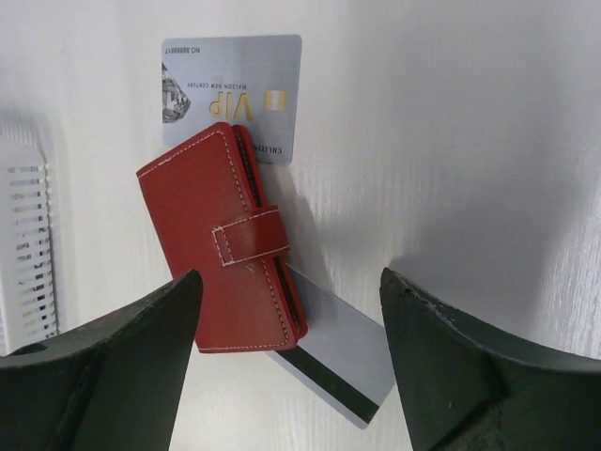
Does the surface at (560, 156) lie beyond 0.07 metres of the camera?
yes
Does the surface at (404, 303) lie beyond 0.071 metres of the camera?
yes
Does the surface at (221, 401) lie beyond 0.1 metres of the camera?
yes
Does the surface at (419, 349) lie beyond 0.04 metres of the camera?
yes
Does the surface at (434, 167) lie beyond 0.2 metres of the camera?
no
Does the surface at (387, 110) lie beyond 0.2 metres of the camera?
no
